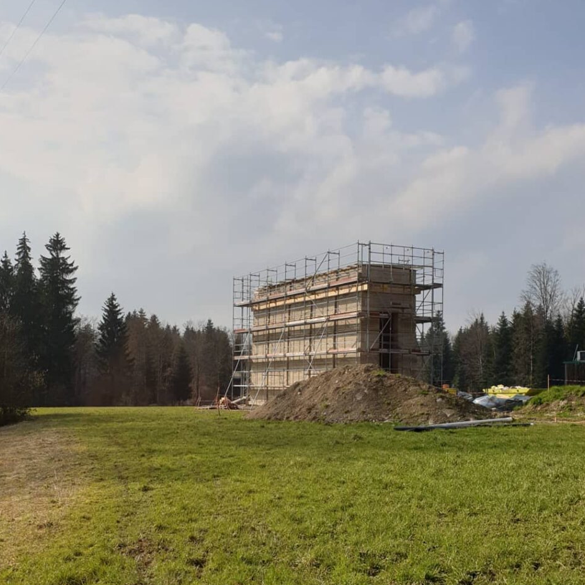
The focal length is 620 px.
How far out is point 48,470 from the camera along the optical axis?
1296cm

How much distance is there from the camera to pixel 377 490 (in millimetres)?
8948

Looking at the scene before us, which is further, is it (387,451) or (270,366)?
(270,366)

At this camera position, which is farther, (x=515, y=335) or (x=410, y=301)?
(x=515, y=335)

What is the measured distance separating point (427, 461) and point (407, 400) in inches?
403

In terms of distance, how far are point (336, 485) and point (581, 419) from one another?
563 inches

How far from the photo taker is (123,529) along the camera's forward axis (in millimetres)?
8258

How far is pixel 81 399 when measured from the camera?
2507 inches

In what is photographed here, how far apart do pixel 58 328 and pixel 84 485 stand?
51.6 metres

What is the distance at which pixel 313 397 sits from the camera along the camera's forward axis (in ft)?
79.1

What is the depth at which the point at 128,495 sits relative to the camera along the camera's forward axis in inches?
389

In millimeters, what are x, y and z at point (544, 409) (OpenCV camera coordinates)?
(9648, 4492, 24004)

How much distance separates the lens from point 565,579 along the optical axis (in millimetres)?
5764

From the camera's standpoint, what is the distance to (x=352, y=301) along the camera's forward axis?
1366 inches

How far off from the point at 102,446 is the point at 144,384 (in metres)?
54.5

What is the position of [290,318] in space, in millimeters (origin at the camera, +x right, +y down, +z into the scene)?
(-124, 1703, 41371)

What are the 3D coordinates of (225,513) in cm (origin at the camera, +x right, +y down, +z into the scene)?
(-93, 305, 865)

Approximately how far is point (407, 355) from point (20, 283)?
40.9 metres

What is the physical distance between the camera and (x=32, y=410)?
3288cm

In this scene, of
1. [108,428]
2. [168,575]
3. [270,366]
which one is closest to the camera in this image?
[168,575]

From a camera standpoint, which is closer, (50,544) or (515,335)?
(50,544)

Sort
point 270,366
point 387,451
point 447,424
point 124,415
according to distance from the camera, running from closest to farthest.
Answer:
point 387,451 → point 447,424 → point 124,415 → point 270,366

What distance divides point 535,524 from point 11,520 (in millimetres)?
7153
